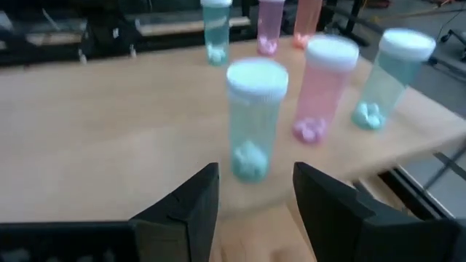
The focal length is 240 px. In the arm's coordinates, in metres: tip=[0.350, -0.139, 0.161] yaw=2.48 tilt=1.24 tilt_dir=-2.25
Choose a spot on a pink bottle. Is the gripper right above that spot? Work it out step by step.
Pink bottle: at (332, 52)
Where the gripper would land: (256, 200)
Offset right in the picture: about 0.037 m
Offset up in the picture: about 0.047 m
Picture right, in the arm's axes = (cos(yaw), sin(yaw)) = (cos(2.48), sin(2.48)) = (-0.789, 0.614)
Picture up, in the arm's axes = (-sin(yaw), cos(yaw)) = (-0.614, -0.789)
Move = offset right * picture right + offset up * picture up = 0.037 * (-0.789, 0.614) + 0.047 * (-0.614, -0.789) = (-0.058, -0.014) m
Goal = tip + move = (0.350, -0.139) + (-0.058, -0.014) = (0.292, -0.153) m
Distance to move = sqrt((-0.058)^2 + (-0.014)^2) = 0.060 m
Lined up (within 0.02 m)? 0.060 >= 0.02, so no
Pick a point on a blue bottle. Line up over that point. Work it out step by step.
Blue bottle: at (211, 14)
Where the gripper would land: (256, 200)
Offset right in the picture: about -0.035 m
Offset up in the picture: about 0.150 m
Picture right, in the arm's axes = (cos(yaw), sin(yaw)) = (cos(2.48), sin(2.48)) = (-0.789, 0.614)
Picture up, in the arm's axes = (-sin(yaw), cos(yaw)) = (-0.614, -0.789)
Move = offset right * picture right + offset up * picture up = -0.035 * (-0.789, 0.614) + 0.150 * (-0.614, -0.789) = (-0.064, -0.140) m
Goal = tip + move = (0.350, -0.139) + (-0.064, -0.140) = (0.286, -0.279) m
Distance to move = sqrt((-0.064)^2 + (-0.140)^2) = 0.154 m
Lined up before moving (within 0.02 m)? 0.154 >= 0.02, so no
